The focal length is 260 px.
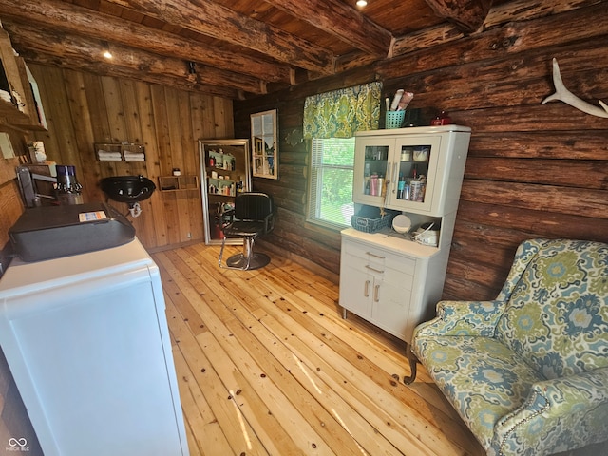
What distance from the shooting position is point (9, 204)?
1225 mm

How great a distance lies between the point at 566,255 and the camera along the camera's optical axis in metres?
1.35

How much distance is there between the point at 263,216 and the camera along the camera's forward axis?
346 cm

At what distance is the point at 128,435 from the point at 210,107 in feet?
12.8

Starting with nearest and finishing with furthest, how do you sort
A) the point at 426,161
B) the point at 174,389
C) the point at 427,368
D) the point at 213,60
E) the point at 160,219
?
1. the point at 174,389
2. the point at 427,368
3. the point at 426,161
4. the point at 213,60
5. the point at 160,219

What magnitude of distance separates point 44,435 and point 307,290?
219 cm

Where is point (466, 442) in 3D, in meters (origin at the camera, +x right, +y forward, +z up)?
(0.85, 1.36, -1.12)

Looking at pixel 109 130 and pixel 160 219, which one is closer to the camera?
pixel 109 130

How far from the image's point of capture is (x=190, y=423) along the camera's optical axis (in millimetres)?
1448

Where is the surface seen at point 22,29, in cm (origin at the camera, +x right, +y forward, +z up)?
(-214, 198, 151)

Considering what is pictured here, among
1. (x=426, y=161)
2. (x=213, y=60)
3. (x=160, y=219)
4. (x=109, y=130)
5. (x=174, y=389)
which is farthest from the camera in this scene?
(x=160, y=219)

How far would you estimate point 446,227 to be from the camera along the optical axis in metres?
1.84

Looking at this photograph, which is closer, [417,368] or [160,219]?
[417,368]

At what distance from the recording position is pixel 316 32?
2070 mm

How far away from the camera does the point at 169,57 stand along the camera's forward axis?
8.72 ft

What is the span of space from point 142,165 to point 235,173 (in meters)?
1.20

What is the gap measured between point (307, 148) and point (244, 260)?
1.66 m

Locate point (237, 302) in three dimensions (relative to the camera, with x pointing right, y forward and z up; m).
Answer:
(-0.65, 2.58, -0.74)

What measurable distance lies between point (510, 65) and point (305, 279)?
2.50 m

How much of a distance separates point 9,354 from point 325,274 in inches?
102

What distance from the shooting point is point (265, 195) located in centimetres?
339

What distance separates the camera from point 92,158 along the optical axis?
3.12m

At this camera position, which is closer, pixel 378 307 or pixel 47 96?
pixel 378 307
